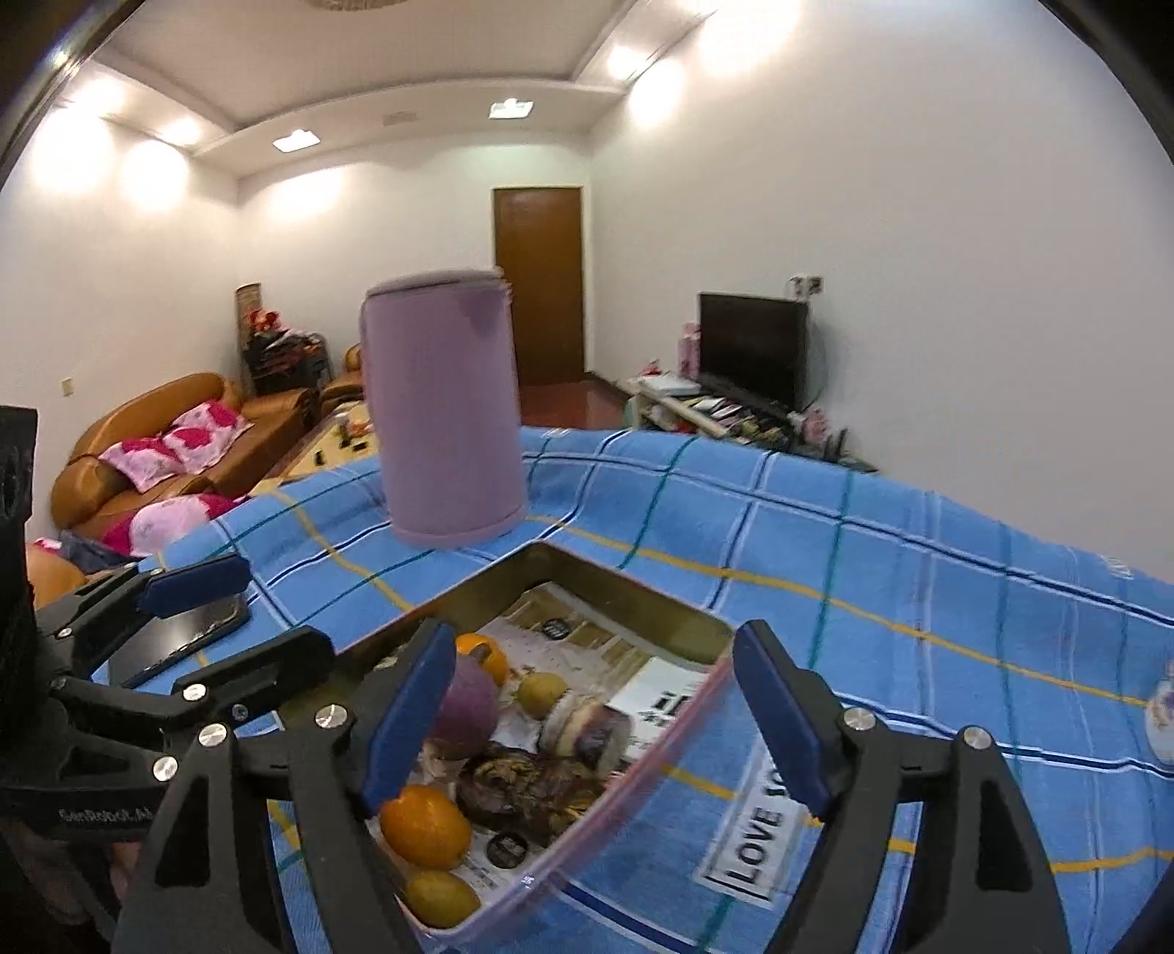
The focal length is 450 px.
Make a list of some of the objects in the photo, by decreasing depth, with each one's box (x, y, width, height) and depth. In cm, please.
brown wooden door: [494, 188, 91, 197]; 372.3 cm
brown leather sofa: [321, 345, 44, 71]; 279.2 cm
pink cylindrical container: [679, 322, 21, 59]; 230.4 cm
black television: [699, 293, 110, 120]; 176.5 cm
pink cylindrical container: [360, 271, 166, 277]; 31.3 cm
clear plastic tray: [291, 542, 442, 410]; 24.6 cm
orange fruit: [456, 633, 53, 55]; 22.4 cm
small yellow-green fruit: [516, 672, 52, 48]; 21.0 cm
purple onion: [429, 650, 70, 110]; 16.3 cm
orange fruit: [379, 784, 94, 86]; 13.4 cm

